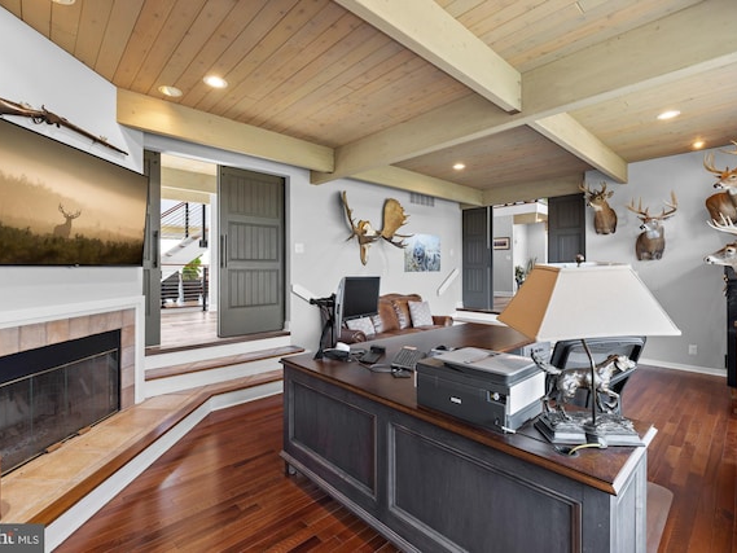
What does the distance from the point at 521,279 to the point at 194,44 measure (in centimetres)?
1101

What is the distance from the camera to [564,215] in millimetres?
5767

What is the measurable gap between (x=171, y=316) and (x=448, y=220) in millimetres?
5300

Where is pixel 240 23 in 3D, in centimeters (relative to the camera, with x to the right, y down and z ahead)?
(-75, -147, 213)

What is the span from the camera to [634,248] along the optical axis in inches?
191

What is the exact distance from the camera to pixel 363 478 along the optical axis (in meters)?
1.85

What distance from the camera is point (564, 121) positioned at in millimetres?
3358

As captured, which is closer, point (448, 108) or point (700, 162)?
point (448, 108)

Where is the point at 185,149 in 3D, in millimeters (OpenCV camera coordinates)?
(-1827, -1270, 3655)

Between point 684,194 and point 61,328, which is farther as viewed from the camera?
point 684,194

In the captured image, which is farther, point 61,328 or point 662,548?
point 61,328

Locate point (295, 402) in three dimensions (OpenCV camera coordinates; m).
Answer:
(-0.46, 0.80, 2.32)

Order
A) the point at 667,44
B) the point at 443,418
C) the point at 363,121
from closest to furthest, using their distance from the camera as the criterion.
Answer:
1. the point at 443,418
2. the point at 667,44
3. the point at 363,121

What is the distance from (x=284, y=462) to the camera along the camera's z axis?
8.24ft

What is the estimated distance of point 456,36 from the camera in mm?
2122

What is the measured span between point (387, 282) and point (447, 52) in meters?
4.02

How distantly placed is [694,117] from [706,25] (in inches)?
71.2

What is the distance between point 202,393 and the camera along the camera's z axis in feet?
10.9

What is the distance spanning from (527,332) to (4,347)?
2.69m

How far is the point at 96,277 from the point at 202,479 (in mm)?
1628

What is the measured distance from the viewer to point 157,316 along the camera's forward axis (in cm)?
379

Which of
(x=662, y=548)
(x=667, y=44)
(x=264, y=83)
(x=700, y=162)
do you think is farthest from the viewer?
(x=700, y=162)

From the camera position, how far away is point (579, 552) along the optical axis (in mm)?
1107
